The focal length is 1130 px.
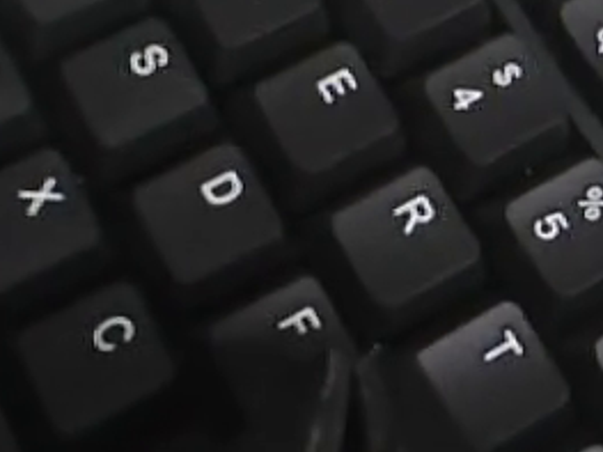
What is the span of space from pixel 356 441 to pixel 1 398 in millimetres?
49

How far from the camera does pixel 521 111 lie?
139 millimetres

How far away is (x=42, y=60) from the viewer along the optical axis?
0.14m

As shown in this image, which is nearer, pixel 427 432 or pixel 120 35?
pixel 427 432

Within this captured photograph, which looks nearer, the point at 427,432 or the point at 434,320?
the point at 427,432

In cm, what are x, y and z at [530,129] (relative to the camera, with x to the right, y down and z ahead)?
(2.8, -1.2, 13.8)

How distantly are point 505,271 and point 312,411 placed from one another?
0.144 feet

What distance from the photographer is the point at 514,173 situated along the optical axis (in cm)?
13.8

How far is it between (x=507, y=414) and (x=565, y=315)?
14 mm

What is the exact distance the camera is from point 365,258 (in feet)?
0.44

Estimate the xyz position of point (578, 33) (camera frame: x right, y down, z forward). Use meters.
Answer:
(0.035, -0.024, 0.141)

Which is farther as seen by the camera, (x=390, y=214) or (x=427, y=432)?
(x=390, y=214)

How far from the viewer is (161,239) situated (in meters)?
0.13

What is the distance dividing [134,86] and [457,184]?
0.04m

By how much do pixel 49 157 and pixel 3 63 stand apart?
0.045 ft

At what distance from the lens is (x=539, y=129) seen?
0.14 metres

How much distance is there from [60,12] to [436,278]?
0.06 m

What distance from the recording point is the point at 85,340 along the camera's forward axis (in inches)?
5.12

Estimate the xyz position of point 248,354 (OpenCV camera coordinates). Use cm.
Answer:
(-0.6, 1.5, 13.0)

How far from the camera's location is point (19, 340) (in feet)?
0.43

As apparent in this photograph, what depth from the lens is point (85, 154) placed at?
0.449ft
